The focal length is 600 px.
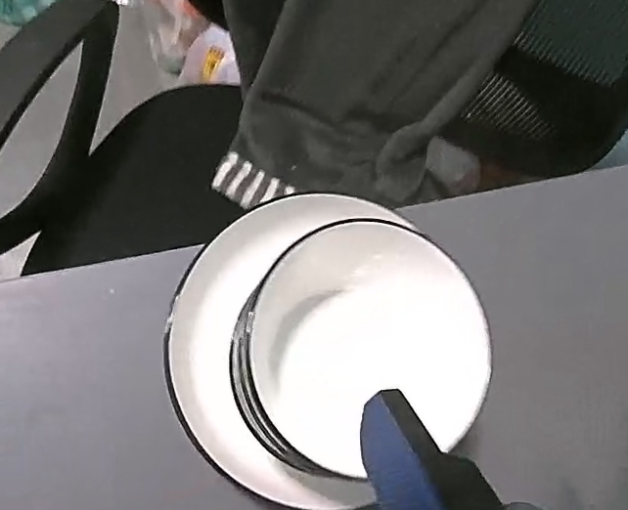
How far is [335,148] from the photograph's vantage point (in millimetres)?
619

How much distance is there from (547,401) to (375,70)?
330 millimetres

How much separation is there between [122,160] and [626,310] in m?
0.496

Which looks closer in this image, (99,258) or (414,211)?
(414,211)

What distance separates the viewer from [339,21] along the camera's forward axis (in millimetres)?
513

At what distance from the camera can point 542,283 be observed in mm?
415

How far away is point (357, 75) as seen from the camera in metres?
0.556

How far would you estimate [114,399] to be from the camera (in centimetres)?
32.0

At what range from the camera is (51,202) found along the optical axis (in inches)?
21.90

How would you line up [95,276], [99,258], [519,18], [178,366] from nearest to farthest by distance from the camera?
[178,366] < [95,276] < [519,18] < [99,258]

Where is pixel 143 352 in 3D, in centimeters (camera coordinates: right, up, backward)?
(-9.7, -5.7, -33.2)

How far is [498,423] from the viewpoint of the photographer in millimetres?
375

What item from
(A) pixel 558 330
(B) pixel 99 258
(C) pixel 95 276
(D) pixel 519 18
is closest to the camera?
(C) pixel 95 276

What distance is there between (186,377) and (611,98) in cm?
41.5

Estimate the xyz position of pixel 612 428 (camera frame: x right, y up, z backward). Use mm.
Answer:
(230, -127, -398)

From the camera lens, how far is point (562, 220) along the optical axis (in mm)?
438

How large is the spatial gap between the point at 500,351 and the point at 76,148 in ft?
1.477

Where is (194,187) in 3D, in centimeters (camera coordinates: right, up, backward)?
(-12.1, 6.9, -60.0)

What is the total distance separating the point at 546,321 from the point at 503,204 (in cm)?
8.9

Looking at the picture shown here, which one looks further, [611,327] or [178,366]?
[611,327]

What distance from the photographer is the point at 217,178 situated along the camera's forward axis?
60.5 cm

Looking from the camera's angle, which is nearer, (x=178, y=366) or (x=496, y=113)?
(x=178, y=366)

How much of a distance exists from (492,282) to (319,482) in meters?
0.186
